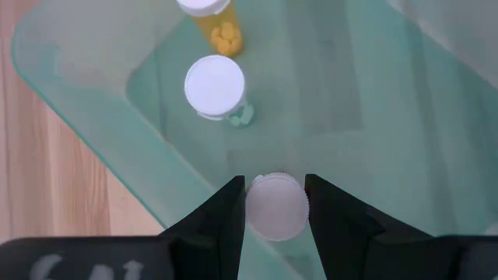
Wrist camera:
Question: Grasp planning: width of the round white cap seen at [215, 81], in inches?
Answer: Somewhere near 1.0 in.

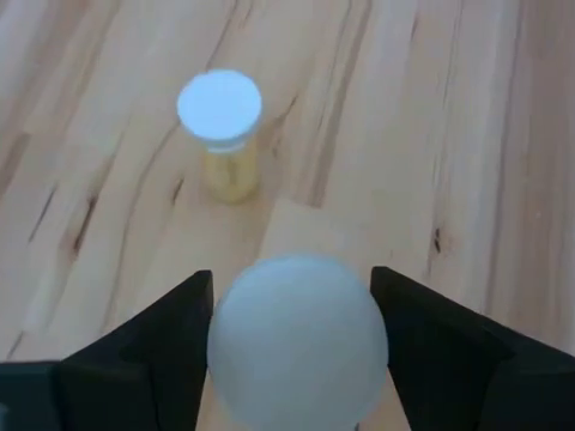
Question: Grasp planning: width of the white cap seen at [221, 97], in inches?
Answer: Somewhere near 1.0 in.

